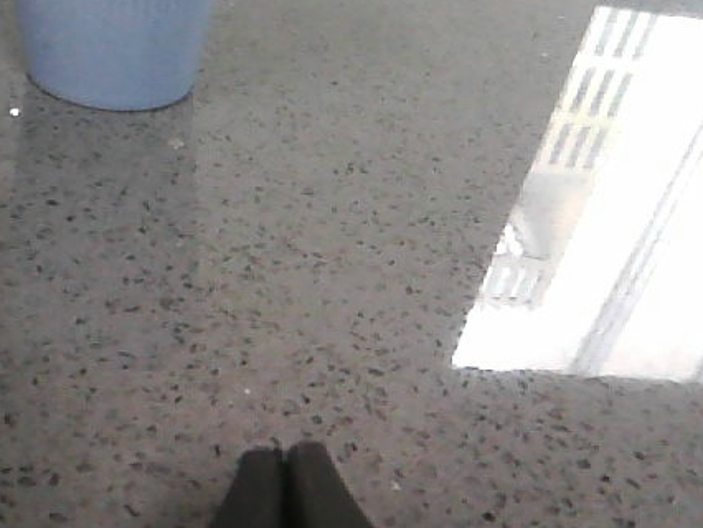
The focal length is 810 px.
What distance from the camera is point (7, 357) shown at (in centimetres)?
16.6

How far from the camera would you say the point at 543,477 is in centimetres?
17.3

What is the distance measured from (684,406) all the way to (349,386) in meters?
0.08

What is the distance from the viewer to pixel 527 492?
16.9 cm

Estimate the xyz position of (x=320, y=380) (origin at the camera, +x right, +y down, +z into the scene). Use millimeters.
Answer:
(-7, 26, 181)

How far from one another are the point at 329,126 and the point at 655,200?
11.6 centimetres

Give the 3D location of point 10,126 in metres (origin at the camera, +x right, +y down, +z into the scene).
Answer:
(-0.103, -0.042, 0.240)

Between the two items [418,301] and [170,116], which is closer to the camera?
[418,301]

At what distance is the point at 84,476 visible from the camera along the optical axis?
0.15 metres

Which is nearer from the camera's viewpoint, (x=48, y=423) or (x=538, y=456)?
(x=48, y=423)

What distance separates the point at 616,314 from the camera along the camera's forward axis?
229 mm

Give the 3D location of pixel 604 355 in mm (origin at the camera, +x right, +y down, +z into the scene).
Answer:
(65, 24, 212)

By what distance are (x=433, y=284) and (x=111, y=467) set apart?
0.10 meters

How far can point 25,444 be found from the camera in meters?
0.15

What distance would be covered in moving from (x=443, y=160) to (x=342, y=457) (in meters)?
0.14

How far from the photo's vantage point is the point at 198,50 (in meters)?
0.27

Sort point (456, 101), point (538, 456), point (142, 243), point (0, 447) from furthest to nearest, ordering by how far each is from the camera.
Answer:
point (456, 101)
point (142, 243)
point (538, 456)
point (0, 447)

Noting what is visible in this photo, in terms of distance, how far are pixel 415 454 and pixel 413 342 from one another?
36 mm

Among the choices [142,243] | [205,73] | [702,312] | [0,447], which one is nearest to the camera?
[0,447]

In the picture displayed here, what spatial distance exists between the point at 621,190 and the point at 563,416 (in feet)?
0.42

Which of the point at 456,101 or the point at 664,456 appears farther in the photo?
the point at 456,101

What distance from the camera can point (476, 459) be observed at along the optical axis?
173mm

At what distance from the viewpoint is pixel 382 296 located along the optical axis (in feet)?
0.69
